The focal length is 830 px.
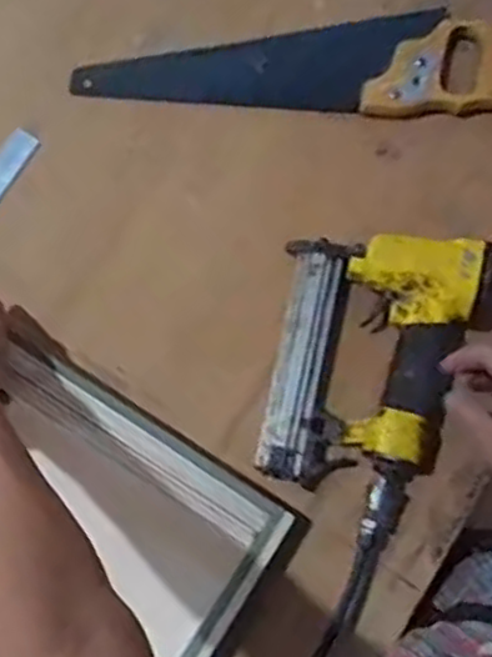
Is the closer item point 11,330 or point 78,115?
point 11,330

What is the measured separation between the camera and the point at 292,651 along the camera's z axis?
26.29 inches

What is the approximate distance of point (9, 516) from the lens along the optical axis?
0.443m

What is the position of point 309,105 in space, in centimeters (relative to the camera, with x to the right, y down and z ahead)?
(5.8, -20.6, 78.2)

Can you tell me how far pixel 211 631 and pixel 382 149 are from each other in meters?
0.454

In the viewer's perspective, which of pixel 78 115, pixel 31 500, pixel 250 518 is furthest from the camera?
pixel 78 115

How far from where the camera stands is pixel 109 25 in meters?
0.791

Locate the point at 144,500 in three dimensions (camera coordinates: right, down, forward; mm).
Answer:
(-88, 148, 702)

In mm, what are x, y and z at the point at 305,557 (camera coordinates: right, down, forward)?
(52, 202, 725)

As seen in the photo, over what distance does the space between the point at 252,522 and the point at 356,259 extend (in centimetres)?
24.0

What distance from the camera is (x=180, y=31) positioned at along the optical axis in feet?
2.608

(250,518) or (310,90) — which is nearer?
(250,518)

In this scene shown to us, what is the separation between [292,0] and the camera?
80.4cm

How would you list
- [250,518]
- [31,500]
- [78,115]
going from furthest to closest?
[78,115]
[250,518]
[31,500]

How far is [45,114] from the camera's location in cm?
77.2

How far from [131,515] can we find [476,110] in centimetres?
48.2

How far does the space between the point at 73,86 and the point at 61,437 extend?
1.088ft

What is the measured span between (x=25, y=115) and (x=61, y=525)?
17.65 inches

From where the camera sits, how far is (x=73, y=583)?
0.415 meters

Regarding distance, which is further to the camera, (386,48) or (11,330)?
(386,48)

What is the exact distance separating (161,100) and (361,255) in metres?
0.238

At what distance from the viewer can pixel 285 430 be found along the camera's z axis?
2.256 ft

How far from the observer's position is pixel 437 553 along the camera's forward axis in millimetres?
700
